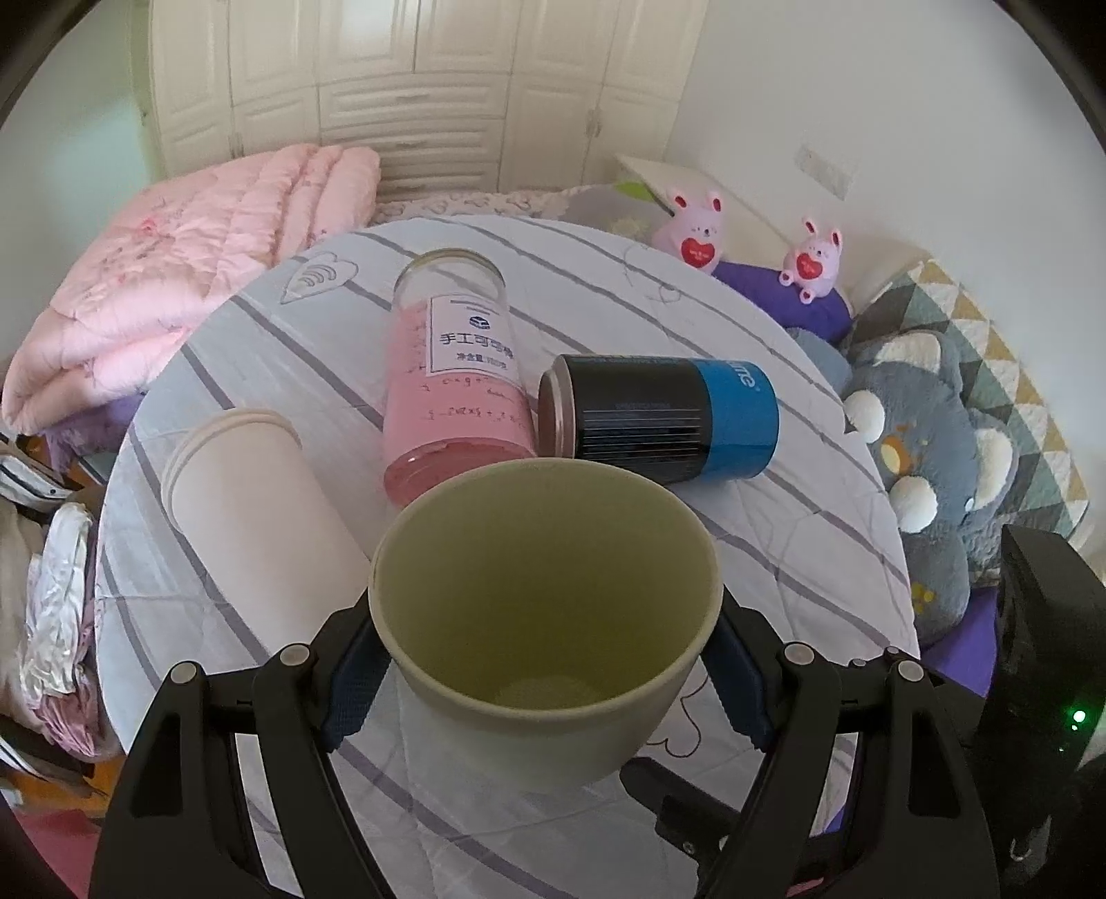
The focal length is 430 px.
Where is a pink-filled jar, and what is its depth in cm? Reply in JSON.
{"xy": [458, 410], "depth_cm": 15.4}
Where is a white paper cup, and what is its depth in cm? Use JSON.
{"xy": [547, 600], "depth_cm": 12.8}
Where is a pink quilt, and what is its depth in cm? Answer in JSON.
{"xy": [270, 220], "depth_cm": 65.8}
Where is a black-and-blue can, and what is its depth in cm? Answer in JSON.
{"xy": [666, 420], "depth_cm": 17.6}
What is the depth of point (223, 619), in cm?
14.2
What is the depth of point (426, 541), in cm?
10.2
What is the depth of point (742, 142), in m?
1.13
